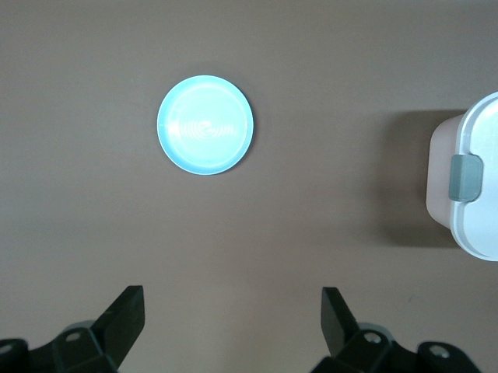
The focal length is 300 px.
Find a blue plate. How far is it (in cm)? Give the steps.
Pixel: (205, 116)
Opposite edges: (205, 75), (205, 174)
Span in the image = 174 − 75 = 99 px
Real span ≈ 18.4 cm
Depth = focal length × real span ÷ span in the image = 300 × 18.4 ÷ 99 = 55.8 cm
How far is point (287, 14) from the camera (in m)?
0.547
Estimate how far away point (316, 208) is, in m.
0.586
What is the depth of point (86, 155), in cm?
61.1
